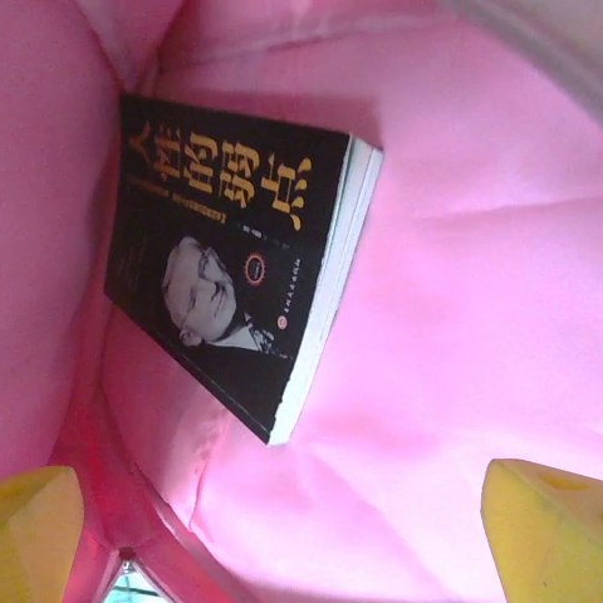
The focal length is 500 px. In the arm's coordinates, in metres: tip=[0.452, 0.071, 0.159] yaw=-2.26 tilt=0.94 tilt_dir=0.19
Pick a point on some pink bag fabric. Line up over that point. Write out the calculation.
Pink bag fabric: at (560, 308)
Going straight down, the gripper lands at: (517, 420)
Gap right in the picture ≈ 0.018 m
Gap up in the picture ≈ 0.037 m
Picture right, in the arm's axes = (cos(yaw), sin(yaw)) = (cos(-2.26), sin(-2.26)) = (-0.636, -0.772)
Picture up, in the arm's axes = (-sin(yaw), cos(yaw)) = (0.772, -0.636)
Move = gap right × picture right + gap up × picture up = 0.018 × (-0.636, -0.772) + 0.037 × (0.772, -0.636) = (0.017, -0.037) m
New position = tip + move = (0.452, 0.071) + (0.017, -0.037) = (0.469, 0.034) m
Distance to move = √(0.017² + (-0.037)²) = 0.041 m
Already lined up (within 0.02 m)? 0.041 ≥ 0.02, so no
